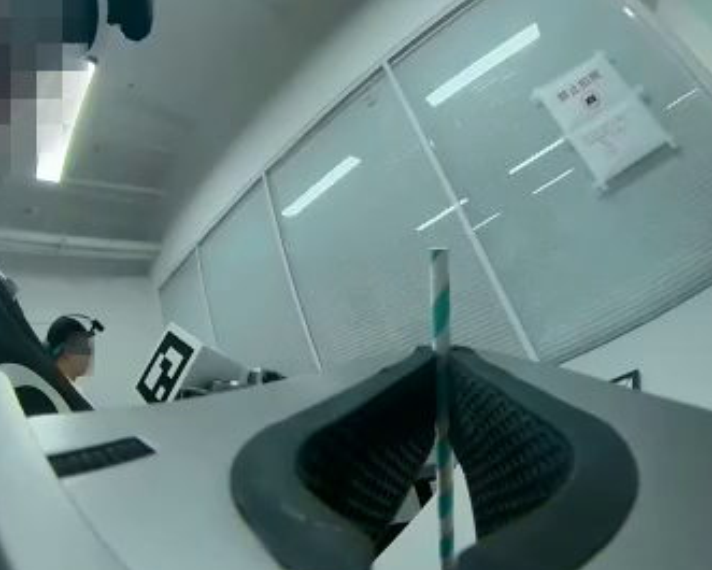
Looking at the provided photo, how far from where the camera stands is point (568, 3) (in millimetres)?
808

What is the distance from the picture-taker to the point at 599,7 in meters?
0.735

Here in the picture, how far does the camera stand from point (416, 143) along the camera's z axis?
1367 mm

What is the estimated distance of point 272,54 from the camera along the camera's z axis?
2037 mm

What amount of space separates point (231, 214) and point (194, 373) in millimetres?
2375

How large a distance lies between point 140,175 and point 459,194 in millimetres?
3385

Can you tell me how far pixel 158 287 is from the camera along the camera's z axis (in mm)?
3419

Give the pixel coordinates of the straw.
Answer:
[442,353]

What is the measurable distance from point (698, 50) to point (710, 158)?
60.9 centimetres

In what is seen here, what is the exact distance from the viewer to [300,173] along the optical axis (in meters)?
1.889

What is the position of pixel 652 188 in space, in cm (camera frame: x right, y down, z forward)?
(100.5, -27.4, 78.2)

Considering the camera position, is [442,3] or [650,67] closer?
[650,67]

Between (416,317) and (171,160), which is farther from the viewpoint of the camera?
(171,160)

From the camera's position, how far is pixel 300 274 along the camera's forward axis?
1921 mm

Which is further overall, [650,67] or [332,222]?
[332,222]

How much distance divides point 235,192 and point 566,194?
2.144 meters

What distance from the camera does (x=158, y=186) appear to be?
332.7 cm

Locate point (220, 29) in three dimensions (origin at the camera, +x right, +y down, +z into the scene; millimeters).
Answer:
(-1124, -1761, 1923)
